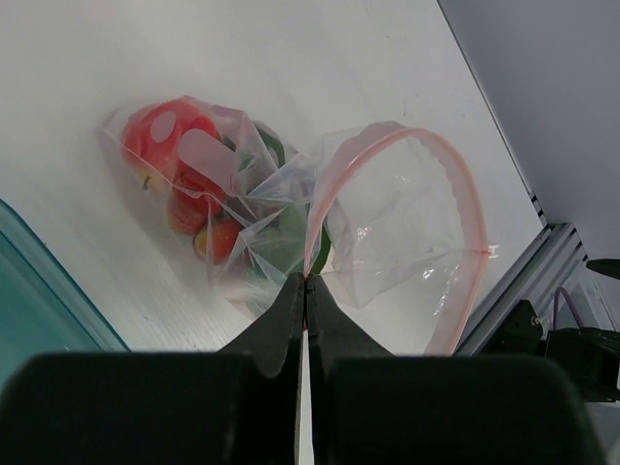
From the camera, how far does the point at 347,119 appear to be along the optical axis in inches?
19.89

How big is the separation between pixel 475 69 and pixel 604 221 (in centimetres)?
35.5

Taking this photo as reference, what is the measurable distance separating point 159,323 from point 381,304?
0.262 meters

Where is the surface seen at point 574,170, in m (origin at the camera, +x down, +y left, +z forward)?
(-0.108, -0.463, 0.689)

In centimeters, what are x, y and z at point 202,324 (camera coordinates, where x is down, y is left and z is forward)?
(9.0, 10.4, 39.0)

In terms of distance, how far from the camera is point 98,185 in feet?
1.178

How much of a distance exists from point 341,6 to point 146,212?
1.211 ft

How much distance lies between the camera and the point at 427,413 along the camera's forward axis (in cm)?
3.0

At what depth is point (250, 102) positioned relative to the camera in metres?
0.442

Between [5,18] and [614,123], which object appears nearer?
[5,18]

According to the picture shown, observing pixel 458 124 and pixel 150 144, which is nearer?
pixel 150 144

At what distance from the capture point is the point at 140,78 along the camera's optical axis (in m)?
0.387

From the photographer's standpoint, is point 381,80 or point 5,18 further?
point 381,80

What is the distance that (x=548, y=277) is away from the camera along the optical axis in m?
0.681

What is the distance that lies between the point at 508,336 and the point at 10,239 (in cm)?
62.5

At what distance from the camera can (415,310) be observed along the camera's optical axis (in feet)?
1.727

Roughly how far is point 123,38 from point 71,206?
0.171 meters

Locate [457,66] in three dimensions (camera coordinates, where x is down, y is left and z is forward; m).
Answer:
(-0.262, -0.232, 0.624)

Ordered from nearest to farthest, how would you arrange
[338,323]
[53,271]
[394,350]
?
[338,323], [53,271], [394,350]

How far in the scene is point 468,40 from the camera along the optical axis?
2.281ft

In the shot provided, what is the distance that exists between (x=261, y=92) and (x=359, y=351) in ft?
1.367

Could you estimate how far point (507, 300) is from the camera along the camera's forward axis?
62.8cm

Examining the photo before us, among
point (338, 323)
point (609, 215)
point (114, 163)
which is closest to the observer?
point (338, 323)
